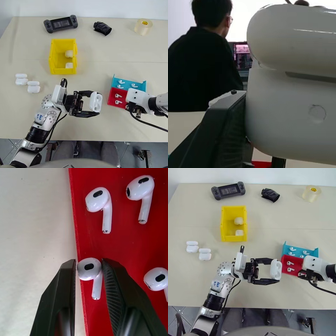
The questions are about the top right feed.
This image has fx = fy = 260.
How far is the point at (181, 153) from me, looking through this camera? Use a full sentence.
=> The camera sees the point at (181, 153) at a depth of 6.8 centimetres.
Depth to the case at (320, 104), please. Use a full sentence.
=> The depth at the case at (320, 104) is 8.1 centimetres.
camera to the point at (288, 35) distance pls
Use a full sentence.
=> Looking through the camera, the point at (288, 35) is about 7.5 centimetres away.
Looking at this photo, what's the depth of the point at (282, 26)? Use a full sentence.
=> In this image, the depth of the point at (282, 26) is roughly 7.6 centimetres.
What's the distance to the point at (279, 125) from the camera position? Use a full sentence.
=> The distance between the lens and the point at (279, 125) is 8.4 centimetres.
